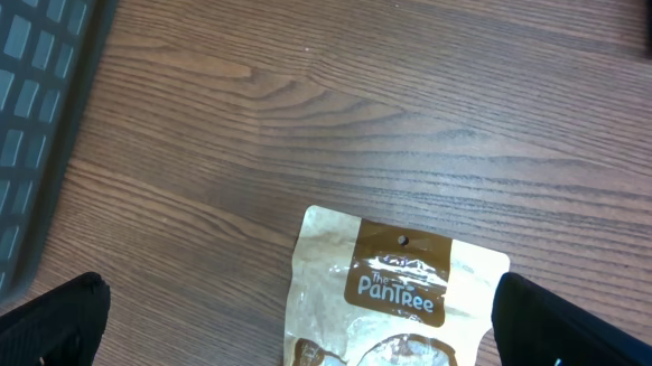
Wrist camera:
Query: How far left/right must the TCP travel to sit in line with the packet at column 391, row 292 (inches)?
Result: Right: 2.8in
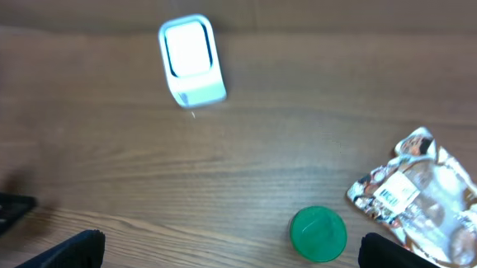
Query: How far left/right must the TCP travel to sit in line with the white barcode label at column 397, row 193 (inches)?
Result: Right: 8.7in
